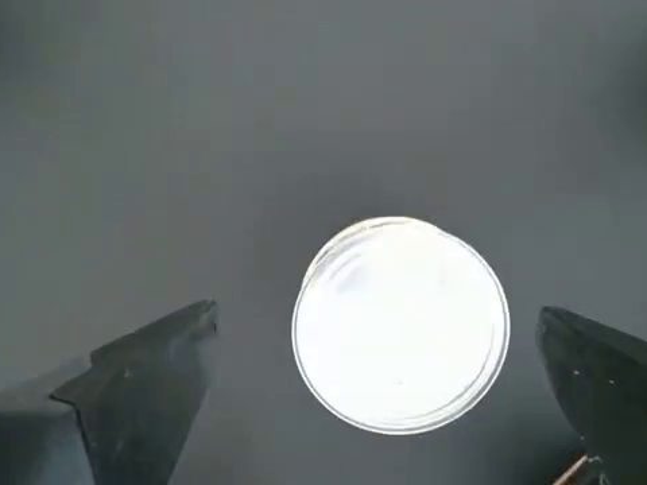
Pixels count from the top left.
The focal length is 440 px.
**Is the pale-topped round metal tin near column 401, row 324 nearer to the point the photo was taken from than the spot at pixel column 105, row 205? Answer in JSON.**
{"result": true}

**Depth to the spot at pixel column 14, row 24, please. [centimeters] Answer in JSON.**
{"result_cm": 23.0}

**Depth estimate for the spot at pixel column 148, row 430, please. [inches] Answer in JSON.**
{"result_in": 3.0}

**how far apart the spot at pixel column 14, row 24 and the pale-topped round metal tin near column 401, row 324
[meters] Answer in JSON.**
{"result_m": 0.246}

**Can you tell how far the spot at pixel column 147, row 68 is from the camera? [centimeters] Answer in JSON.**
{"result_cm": 23.1}

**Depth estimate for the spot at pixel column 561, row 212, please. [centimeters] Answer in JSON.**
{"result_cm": 23.5}

